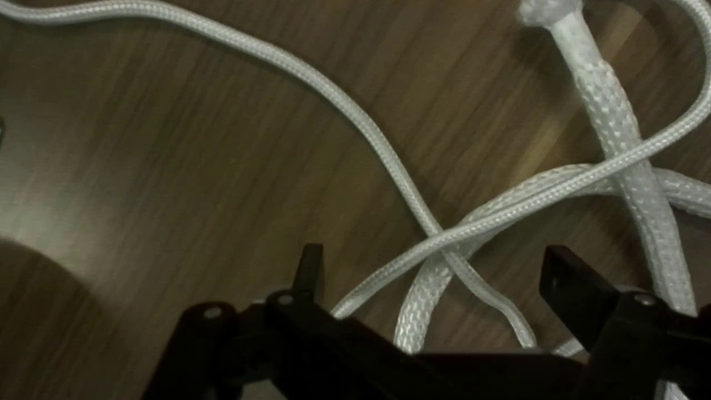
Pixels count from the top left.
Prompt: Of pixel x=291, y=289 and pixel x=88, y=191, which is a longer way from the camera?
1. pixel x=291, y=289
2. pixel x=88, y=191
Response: 2

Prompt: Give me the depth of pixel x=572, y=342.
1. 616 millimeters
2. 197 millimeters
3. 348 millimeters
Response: 2

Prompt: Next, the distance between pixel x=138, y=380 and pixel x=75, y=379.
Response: 28 millimeters

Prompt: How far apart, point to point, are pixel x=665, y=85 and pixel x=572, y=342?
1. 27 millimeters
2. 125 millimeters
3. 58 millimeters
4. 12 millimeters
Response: 2

